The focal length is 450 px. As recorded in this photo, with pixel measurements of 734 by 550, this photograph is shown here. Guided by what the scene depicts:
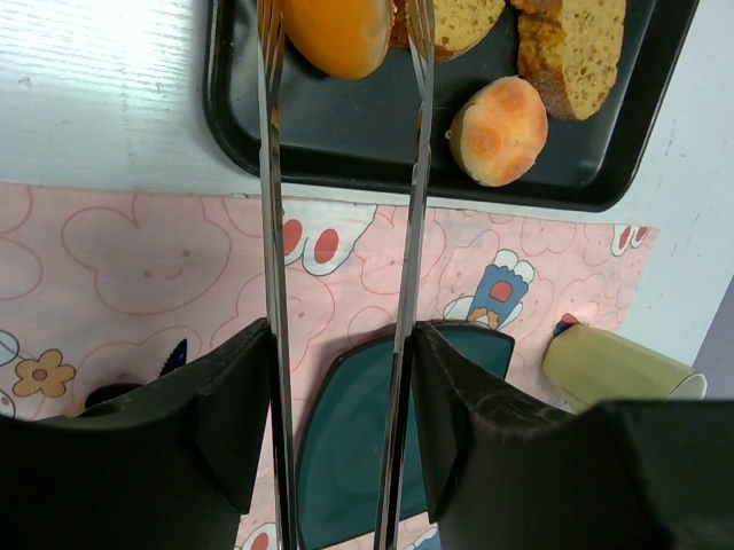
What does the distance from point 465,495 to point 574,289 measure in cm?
39.5

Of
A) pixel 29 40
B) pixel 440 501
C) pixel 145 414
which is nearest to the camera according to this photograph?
pixel 145 414

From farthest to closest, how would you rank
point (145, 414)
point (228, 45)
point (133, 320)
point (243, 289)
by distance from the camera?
1. point (243, 289)
2. point (133, 320)
3. point (228, 45)
4. point (145, 414)

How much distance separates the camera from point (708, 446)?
0.105 feet

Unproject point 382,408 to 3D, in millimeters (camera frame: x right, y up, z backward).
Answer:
(17, -93, -325)

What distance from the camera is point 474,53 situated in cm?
27.6

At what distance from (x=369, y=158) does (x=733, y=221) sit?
0.528 m

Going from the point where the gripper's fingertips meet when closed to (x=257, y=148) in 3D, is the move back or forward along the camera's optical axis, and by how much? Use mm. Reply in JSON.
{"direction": "forward", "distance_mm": 77}

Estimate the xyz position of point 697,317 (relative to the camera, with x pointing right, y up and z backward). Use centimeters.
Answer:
(45.4, -5.2, -59.5)

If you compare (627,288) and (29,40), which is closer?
(29,40)

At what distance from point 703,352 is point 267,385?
764 millimetres

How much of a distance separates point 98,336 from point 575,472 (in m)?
0.240

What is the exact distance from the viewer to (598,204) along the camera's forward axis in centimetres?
35.6

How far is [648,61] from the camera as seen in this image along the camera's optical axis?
0.344m

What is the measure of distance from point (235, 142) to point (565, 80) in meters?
0.214

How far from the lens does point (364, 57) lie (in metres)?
0.207

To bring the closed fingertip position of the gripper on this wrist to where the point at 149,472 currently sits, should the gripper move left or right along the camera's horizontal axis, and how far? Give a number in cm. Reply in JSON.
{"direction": "left", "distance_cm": 2.3}

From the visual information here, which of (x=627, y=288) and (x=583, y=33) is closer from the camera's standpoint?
(x=583, y=33)

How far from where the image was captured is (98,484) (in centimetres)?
5.4

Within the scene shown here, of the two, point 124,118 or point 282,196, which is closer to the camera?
point 124,118

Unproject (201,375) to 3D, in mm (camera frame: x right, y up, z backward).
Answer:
(-33, -20, -94)

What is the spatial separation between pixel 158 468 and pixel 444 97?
26.8 cm

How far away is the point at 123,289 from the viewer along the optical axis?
0.225m

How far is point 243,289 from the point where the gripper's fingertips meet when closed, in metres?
0.123

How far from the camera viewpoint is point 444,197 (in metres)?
0.277

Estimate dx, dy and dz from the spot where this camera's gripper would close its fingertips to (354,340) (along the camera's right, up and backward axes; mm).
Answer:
(3, -25, -160)

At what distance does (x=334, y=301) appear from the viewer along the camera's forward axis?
0.290m
